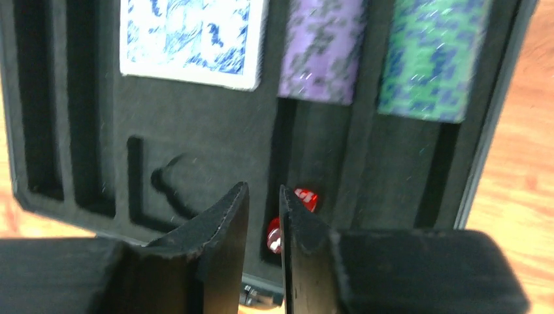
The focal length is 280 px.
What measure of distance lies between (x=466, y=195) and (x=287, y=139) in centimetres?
10.1

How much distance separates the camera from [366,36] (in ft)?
0.45

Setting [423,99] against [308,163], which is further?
[308,163]

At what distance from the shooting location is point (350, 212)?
15.7 cm

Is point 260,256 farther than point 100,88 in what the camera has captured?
No

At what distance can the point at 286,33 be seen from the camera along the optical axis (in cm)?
14.3

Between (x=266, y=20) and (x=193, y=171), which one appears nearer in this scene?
(x=266, y=20)

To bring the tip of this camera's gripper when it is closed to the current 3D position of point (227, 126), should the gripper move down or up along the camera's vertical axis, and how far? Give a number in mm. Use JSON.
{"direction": "up", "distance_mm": 35}

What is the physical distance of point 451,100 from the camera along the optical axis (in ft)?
0.40

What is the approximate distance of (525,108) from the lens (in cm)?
16.9

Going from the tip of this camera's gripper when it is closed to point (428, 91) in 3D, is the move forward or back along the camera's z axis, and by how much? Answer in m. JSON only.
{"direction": "back", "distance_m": 0.027}

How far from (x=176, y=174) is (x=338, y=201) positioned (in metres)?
0.12

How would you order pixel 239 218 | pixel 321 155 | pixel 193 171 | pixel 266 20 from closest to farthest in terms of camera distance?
pixel 239 218 < pixel 266 20 < pixel 321 155 < pixel 193 171

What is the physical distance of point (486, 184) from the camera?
0.18m

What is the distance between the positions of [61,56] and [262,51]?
150 mm

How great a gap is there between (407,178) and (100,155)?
0.760 feet

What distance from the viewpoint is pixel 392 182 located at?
170 millimetres

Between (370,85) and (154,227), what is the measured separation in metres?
0.17

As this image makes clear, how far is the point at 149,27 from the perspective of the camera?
164 millimetres

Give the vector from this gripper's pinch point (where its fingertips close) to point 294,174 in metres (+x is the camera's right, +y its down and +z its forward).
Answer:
(0.019, -0.005, 0.036)

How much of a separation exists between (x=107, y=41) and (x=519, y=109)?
28.2 cm

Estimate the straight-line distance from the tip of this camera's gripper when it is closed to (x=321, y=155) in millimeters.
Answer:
49

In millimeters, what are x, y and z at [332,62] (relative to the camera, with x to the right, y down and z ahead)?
(27, -43, 130)

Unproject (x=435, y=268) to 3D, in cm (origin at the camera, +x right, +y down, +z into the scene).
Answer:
(1.8, 1.3, 3.2)

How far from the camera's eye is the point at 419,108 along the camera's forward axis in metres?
0.12

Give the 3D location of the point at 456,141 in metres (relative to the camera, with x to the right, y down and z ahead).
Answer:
(0.090, -0.007, 0.138)

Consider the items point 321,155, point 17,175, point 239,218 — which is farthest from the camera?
point 17,175
